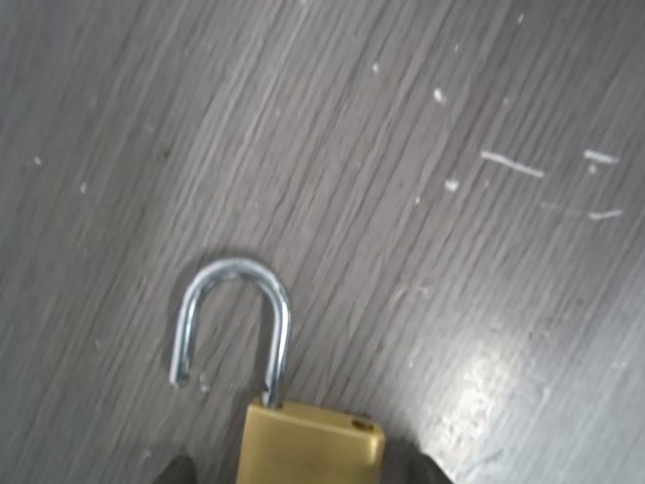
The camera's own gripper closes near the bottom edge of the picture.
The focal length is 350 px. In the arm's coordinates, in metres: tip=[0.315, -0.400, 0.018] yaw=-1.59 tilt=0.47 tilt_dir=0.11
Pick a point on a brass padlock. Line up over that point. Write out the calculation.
Brass padlock: at (311, 454)
Spot straight below the gripper: (295, 481)
Gap right in the picture ≈ 0.004 m
Gap up in the picture ≈ 0.010 m
Picture right, in the arm's axes = (cos(yaw), sin(yaw)) = (cos(-1.59), sin(-1.59)) = (-0.019, -1.000)
Picture up, in the arm's axes = (-sin(yaw), cos(yaw)) = (1.000, -0.019)
Move = gap right * picture right + gap up * picture up = 0.004 * (-0.019, -1.000) + 0.010 * (1.000, -0.019) = (0.010, -0.004) m
Target = tip + move = (0.315, -0.400) + (0.010, -0.004) = (0.325, -0.404) m
Distance to move = sqrt(0.010^2 + (-0.004)^2) = 0.011 m
Lined up before moving (within 0.02 m)? 0.011 < 0.02, so yes
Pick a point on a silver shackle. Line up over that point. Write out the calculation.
Silver shackle: at (230, 268)
Spot straight below the gripper: (295, 481)
Gap right in the picture ≈ -0.017 m
Gap up in the picture ≈ 0.054 m
Picture right, in the arm's axes = (cos(yaw), sin(yaw)) = (cos(-1.59), sin(-1.59)) = (-0.019, -1.000)
Picture up, in the arm's axes = (-sin(yaw), cos(yaw)) = (1.000, -0.019)
Move = gap right * picture right + gap up * picture up = -0.017 * (-0.019, -1.000) + 0.054 * (1.000, -0.019) = (0.054, 0.016) m
Target = tip + move = (0.315, -0.400) + (0.054, 0.016) = (0.369, -0.384) m
Distance to move = sqrt(0.054^2 + 0.016^2) = 0.056 m
Lined up before moving (within 0.02 m)? 0.056 >= 0.02, so no
